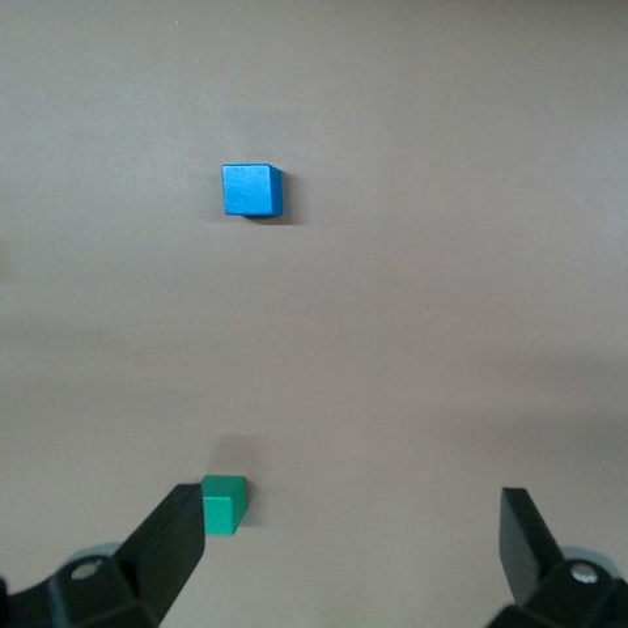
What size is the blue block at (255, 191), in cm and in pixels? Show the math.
Real size ≈ 5.7 cm
Edges: (224, 191), (281, 191)
Size in pixels = 281 - 224 = 57 px
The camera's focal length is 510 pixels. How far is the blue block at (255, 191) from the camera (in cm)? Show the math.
Distance = focal length * real size / size in pixels = 510 * 5.7 / 57 = 51.0 cm
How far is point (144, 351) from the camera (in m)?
0.59
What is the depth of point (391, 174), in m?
0.55
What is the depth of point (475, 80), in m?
0.53
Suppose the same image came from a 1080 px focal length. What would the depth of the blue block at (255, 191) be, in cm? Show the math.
Distance = focal length * real size / size in pixels = 1080 * 5.7 / 57 = 108.0 cm
